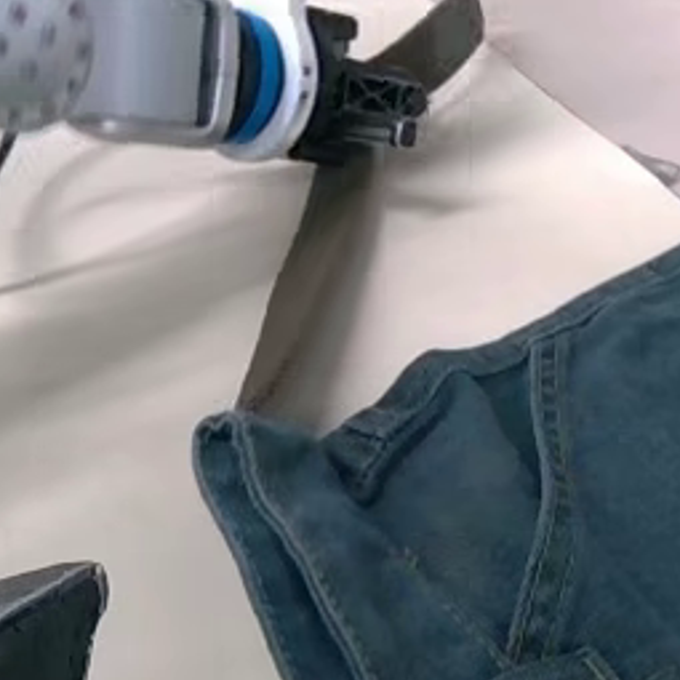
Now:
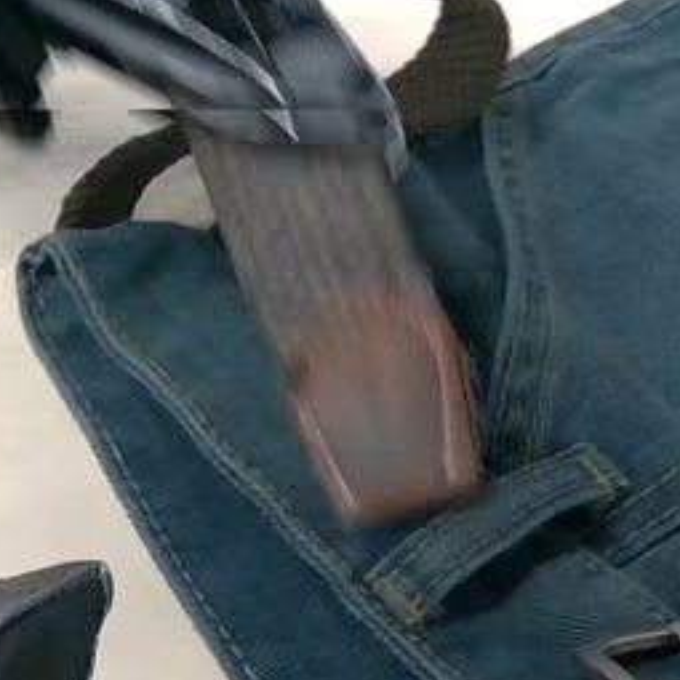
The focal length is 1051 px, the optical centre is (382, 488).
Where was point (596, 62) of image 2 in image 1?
[631, 312]
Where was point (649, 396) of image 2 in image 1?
[644, 608]
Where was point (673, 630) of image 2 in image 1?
out of view
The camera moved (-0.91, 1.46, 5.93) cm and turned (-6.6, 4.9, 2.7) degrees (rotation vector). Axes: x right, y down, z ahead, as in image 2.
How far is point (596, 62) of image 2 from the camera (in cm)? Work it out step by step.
Same point in image 1: (631, 312)
Lens distortion: small
Corrected for the turn = (631, 312) rotated by (6.6, -4.9, -2.7) degrees = (532, 179)
Parallax in y = 179 - 62 = 117 px
Pixels from centre = 179 - 488 = -309 px
Depth = (focal length · move down - pixels from centre · move ahead) / parallax = (1051 · 1.46 - (-309) · 5.93) / 117 = (1534.46 - (-1832.37)) / 117 = 3366.83 / 117 = 28.8 cm
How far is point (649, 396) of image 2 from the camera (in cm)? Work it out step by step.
Same point in image 1: (644, 608)
Lens distortion: small
Corrected for the turn = (644, 608) rotated by (6.6, -4.9, -2.7) degrees = (551, 475)
Parallax in x = 551 - 649 = -98 px
Pixels from centre = 551 - 382 = 169 px
Depth = (focal length · move right - pixels from centre · move ahead) / parallax = (1051 · (-0.91) - 169 · 5.93) / (-98) = (-956.41 - 1002.17) / (-98) = -1958.58 / (-98) = 20.0 cm
